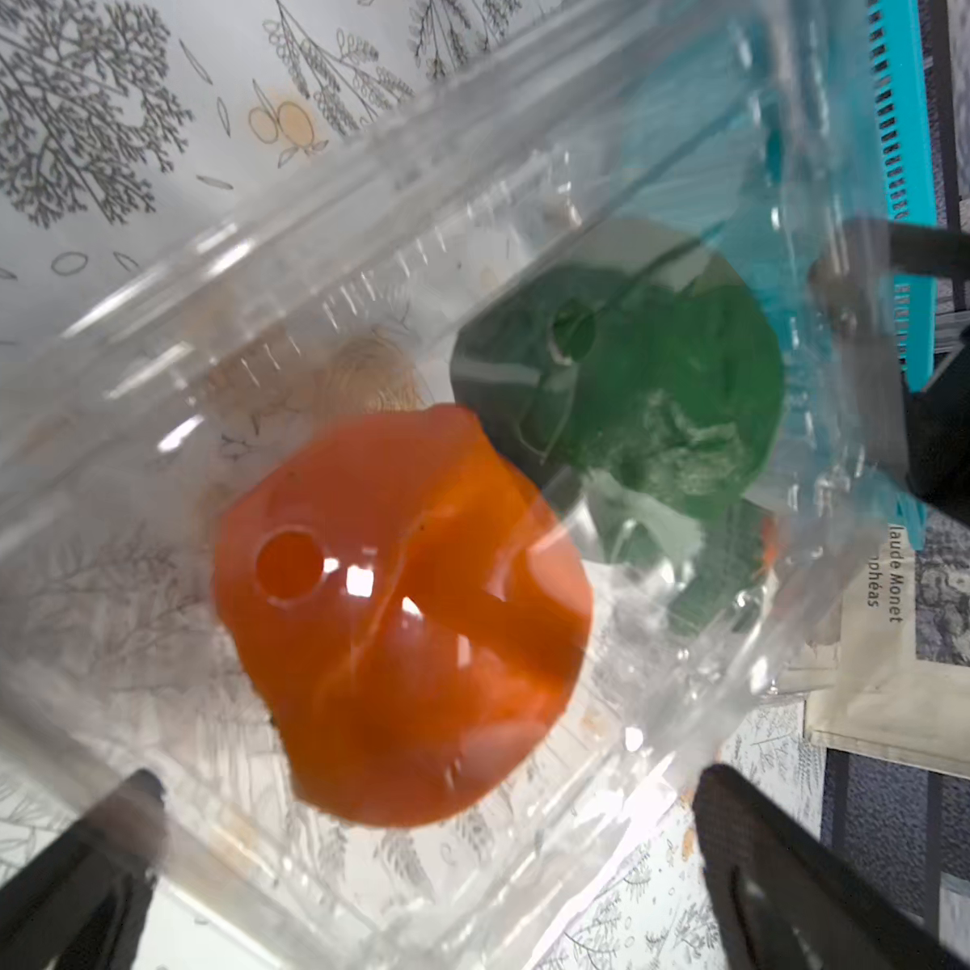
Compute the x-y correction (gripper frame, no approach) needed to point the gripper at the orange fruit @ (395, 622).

0.2 inches to the left, 1.0 inches up.

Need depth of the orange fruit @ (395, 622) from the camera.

Around 3.7 inches.

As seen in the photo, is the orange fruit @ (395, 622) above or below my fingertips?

Above.

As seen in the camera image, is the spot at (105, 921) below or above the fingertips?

Below.

